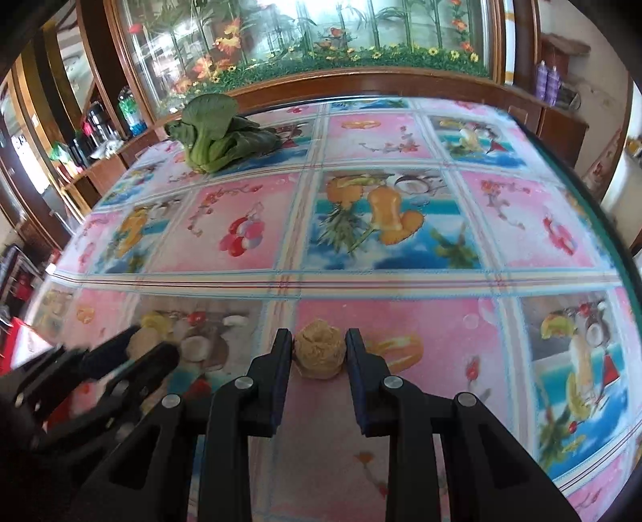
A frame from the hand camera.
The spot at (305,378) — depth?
The range from the camera to the spot at (305,378) is 119mm.
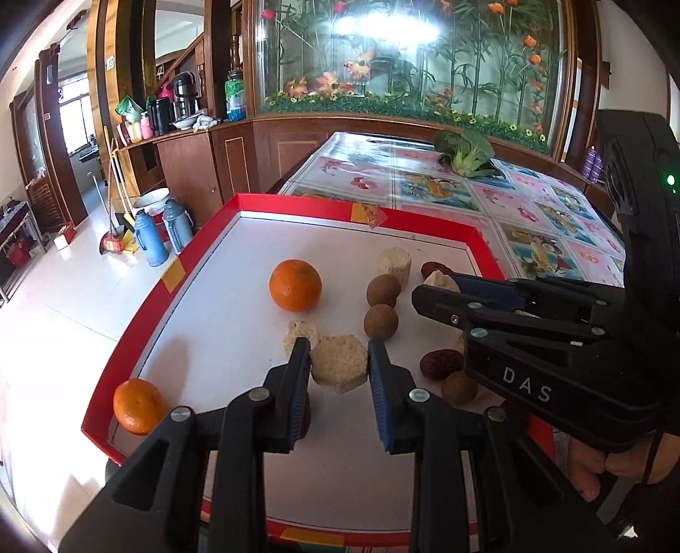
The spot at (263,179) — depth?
The range from the camera to the spot at (263,179) is 1389mm.
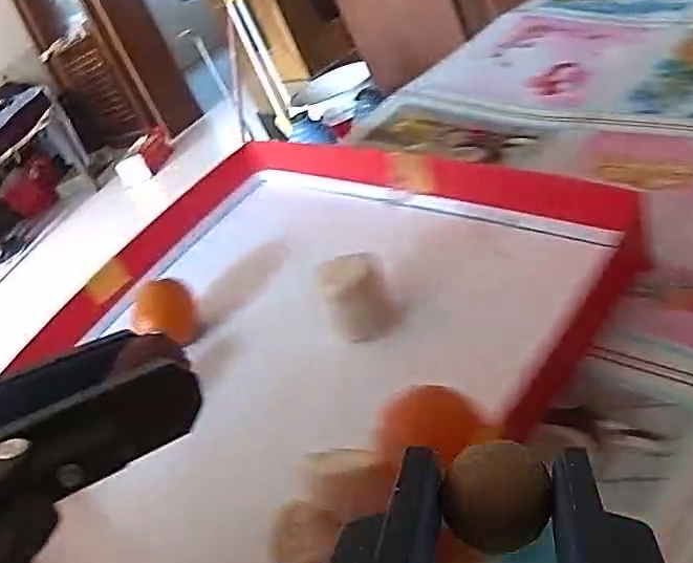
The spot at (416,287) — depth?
The range from the camera to the spot at (416,287) is 265mm.
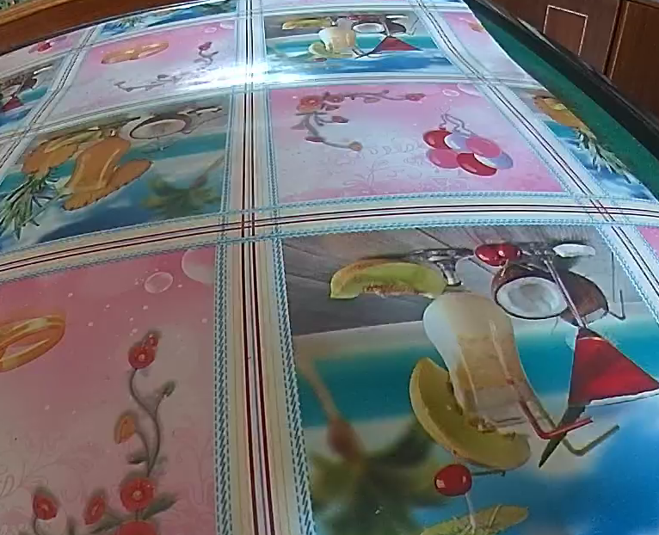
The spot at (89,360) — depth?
The range from the camera to the spot at (89,360) is 145mm.
